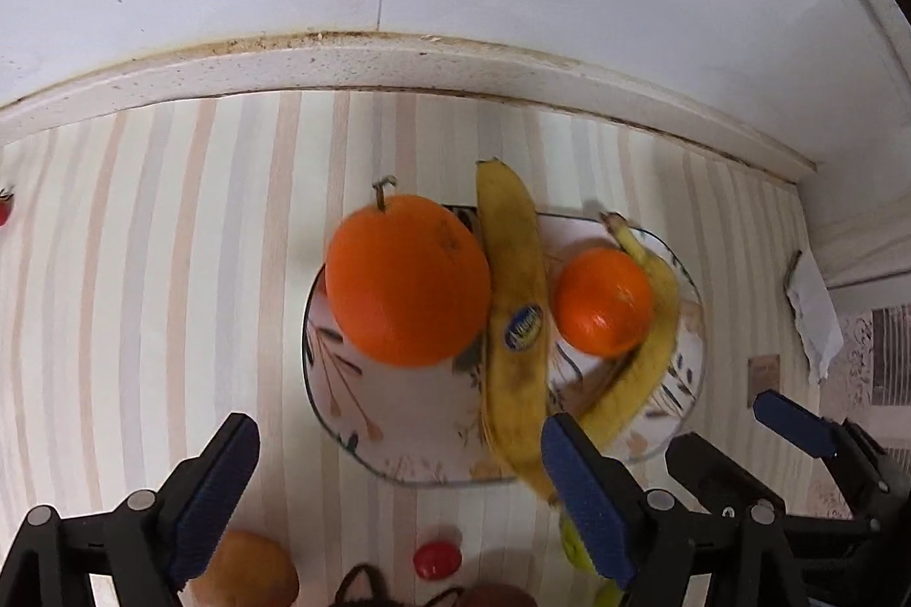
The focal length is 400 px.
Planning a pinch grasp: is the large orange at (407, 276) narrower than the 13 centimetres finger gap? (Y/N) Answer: Y.
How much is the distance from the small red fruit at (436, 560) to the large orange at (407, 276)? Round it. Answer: 17 centimetres or so.
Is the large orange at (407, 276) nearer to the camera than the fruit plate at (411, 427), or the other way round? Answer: That's the large orange.
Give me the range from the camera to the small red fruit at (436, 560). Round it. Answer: The depth is 21 centimetres.
